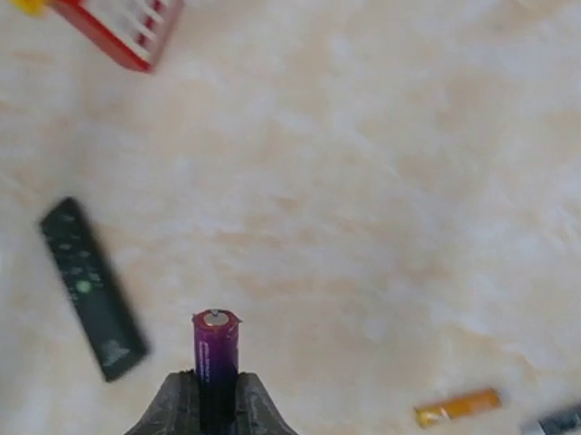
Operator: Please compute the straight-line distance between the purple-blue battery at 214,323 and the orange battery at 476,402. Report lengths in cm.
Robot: 22.5 cm
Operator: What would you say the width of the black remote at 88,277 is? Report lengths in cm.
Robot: 3.9 cm
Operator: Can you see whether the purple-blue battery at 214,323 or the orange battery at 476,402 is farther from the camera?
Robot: the orange battery
